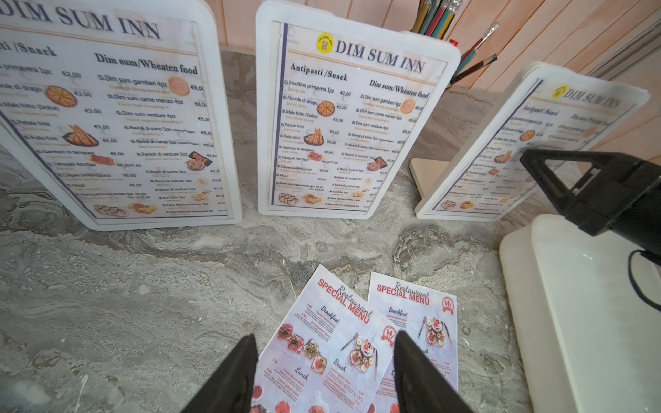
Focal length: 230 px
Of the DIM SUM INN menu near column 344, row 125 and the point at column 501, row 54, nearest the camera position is the DIM SUM INN menu near column 344, row 125.
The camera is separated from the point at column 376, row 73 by 0.193 m.
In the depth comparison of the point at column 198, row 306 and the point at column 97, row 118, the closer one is the point at column 97, row 118.
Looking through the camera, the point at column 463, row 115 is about 0.485 m away.
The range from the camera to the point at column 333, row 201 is 0.311 m.
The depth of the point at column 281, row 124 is 0.218 m.
